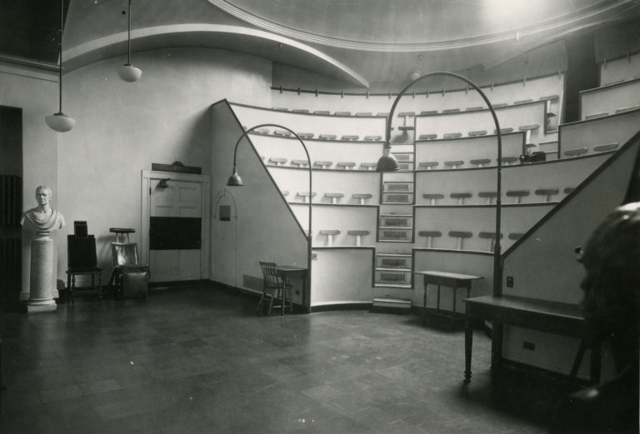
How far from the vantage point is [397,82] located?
1468 cm

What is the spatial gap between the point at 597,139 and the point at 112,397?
8576 millimetres

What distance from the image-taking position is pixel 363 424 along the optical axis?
3570mm

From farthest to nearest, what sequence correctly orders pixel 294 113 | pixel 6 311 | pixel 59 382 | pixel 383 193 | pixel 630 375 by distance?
1. pixel 294 113
2. pixel 383 193
3. pixel 6 311
4. pixel 59 382
5. pixel 630 375

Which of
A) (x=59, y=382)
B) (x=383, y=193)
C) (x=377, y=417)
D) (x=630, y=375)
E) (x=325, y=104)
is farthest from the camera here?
(x=325, y=104)

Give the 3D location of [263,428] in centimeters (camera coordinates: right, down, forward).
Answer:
(-45, 171, 346)

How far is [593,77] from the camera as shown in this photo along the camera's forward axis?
1091 cm

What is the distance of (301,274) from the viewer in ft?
26.6

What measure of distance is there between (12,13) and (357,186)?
22.0 feet

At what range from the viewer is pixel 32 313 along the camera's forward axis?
753 centimetres

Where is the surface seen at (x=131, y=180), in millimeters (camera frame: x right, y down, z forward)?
(-4590, -892, 10438)

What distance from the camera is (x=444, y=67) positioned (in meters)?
14.3

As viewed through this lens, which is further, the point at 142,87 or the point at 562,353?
the point at 142,87

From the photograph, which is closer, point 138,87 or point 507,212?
point 507,212

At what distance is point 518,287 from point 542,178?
3362 mm

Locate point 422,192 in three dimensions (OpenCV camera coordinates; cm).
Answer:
(217, -51, 904)

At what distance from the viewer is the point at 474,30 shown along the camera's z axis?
12594 millimetres

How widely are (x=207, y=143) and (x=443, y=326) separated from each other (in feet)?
25.7

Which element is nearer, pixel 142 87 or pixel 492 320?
pixel 492 320

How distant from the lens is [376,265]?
8734 millimetres

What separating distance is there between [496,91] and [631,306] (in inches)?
525

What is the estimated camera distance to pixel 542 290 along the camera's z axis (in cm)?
477

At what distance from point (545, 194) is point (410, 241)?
8.63 feet
